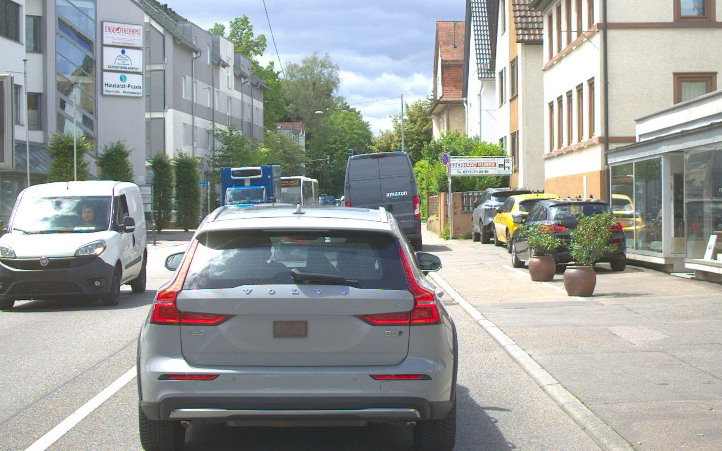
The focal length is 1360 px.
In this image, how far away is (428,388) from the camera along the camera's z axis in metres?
7.21

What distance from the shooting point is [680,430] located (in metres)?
8.90

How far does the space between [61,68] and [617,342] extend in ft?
152

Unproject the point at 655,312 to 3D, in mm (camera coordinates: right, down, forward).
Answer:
(3802, 1113, 17573)

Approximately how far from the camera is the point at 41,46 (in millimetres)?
58815

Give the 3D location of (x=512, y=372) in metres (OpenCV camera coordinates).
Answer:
(1.37, 1.32, 12.34)

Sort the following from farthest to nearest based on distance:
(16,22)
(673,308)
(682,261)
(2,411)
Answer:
(16,22) → (682,261) → (673,308) → (2,411)

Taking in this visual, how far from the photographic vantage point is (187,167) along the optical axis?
2787 inches

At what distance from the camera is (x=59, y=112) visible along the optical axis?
5739 cm

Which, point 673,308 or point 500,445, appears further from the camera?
point 673,308

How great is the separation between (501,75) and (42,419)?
57.9 metres

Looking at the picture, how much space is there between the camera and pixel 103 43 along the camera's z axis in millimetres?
58734

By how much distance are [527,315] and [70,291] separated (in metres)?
6.54

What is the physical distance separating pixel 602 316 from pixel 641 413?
7880 millimetres

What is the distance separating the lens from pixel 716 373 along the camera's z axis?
11.6 metres

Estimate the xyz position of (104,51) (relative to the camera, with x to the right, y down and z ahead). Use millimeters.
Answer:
(-11029, -7418, 58552)

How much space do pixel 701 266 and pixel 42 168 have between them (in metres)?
30.3

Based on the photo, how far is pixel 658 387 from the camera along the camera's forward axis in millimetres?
10793

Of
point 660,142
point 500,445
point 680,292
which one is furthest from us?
point 660,142

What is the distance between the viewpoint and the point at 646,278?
79.4 ft

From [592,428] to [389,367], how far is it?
249 centimetres

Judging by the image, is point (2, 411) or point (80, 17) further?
point (80, 17)

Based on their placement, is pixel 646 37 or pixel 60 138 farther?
pixel 60 138
